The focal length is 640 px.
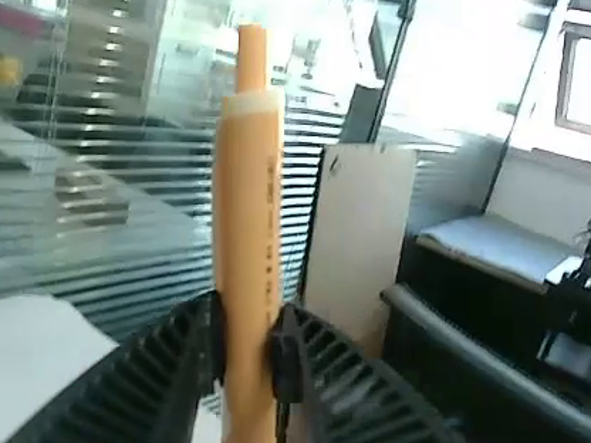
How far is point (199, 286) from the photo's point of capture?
1.201 metres

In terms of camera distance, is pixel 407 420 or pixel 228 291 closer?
pixel 407 420

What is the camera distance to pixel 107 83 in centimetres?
87.8

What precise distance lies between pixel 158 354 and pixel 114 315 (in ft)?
3.273

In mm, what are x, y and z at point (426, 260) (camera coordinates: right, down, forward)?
(367, 109, 1802)

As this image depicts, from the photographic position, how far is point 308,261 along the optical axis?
1352 mm

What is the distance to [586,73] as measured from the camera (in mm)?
1887

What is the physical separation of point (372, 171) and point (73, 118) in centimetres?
76.9

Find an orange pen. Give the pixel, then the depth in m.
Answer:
[249, 239], 0.120 m

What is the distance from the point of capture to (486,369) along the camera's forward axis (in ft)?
1.937

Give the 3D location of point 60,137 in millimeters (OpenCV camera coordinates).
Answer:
(-317, -114, 853)

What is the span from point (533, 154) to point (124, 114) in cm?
155.0

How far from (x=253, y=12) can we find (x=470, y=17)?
84.3 cm

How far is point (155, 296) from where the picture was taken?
1.119 m

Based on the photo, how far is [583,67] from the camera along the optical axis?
1.893 metres

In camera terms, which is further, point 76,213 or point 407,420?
point 76,213

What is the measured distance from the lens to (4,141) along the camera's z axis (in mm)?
794

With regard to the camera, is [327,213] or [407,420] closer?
[407,420]
